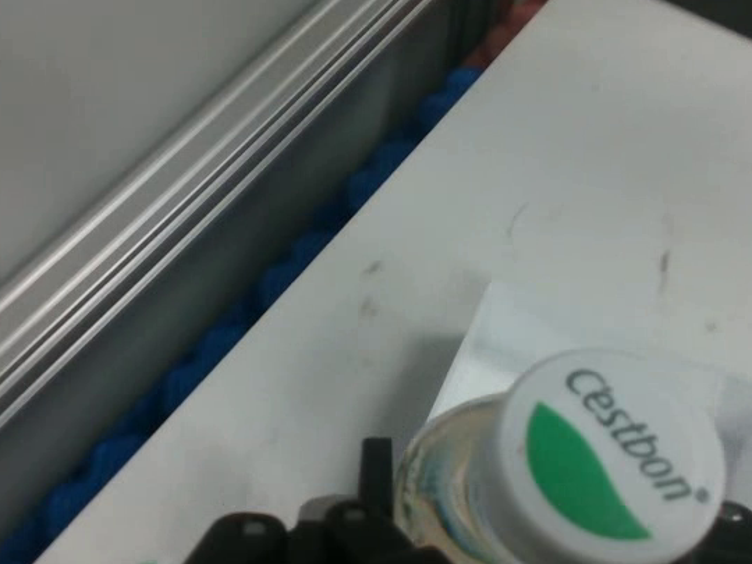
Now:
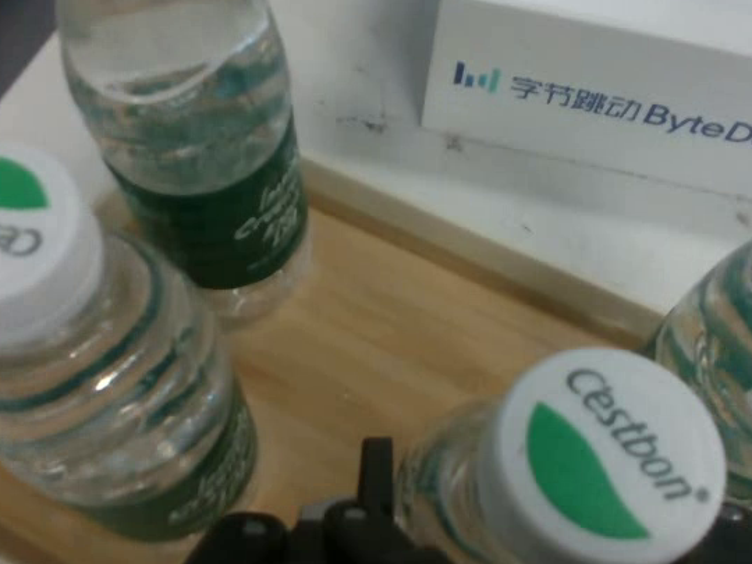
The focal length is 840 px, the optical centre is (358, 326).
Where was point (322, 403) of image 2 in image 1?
out of view
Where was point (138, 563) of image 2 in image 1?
out of view
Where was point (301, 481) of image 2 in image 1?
out of view
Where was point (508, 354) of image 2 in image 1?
out of view
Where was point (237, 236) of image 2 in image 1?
out of view
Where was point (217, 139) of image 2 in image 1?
out of view
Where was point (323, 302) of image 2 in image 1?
out of view
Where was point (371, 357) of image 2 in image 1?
out of view
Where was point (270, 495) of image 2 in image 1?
out of view
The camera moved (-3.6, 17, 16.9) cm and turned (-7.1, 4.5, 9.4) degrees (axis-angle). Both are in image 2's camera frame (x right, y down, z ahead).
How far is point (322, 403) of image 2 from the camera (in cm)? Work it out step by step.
Match in image 1: out of view, so can't triangulate
Depth by eye ~ 31.3 cm
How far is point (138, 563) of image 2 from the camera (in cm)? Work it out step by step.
Match in image 1: out of view, so can't triangulate
Depth by eye ~ 29.3 cm
